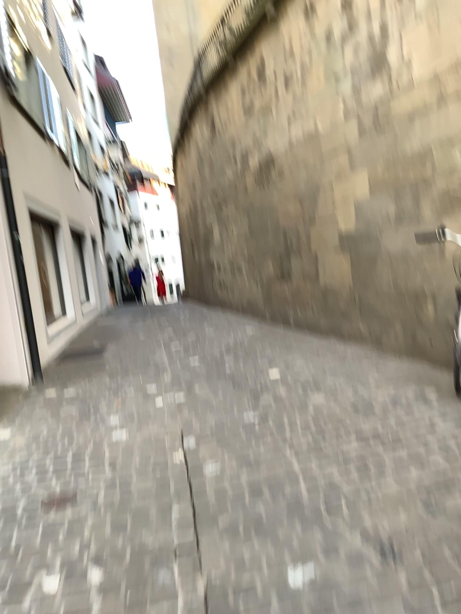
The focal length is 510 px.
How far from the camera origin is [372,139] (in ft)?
15.5

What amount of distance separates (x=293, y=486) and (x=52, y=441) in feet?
6.53

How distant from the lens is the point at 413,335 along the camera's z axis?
14.6 feet

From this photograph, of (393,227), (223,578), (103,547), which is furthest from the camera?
(393,227)

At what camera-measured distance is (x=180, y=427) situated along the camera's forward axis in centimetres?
402

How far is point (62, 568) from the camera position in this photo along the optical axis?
7.23 ft

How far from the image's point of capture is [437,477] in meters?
2.72

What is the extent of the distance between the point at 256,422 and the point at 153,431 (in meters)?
0.81

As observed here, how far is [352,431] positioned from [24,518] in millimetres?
2131

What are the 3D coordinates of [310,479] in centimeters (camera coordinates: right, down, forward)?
(46, 102, 289)

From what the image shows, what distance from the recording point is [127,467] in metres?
3.30

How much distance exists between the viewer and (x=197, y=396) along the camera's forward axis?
15.8 ft

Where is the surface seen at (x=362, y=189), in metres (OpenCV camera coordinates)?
(1.29, -1.07, 4.93)

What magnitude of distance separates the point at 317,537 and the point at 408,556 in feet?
1.31

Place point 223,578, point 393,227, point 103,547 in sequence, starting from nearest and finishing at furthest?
point 223,578, point 103,547, point 393,227

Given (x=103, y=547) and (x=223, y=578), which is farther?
(x=103, y=547)

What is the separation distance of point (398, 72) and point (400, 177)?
0.89 m

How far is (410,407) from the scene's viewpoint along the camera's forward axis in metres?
3.84

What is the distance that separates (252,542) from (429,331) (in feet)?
8.61

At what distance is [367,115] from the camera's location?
15.7ft

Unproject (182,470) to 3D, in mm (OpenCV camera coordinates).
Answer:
(-296, 1071, 3211)

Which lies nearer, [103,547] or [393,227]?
[103,547]
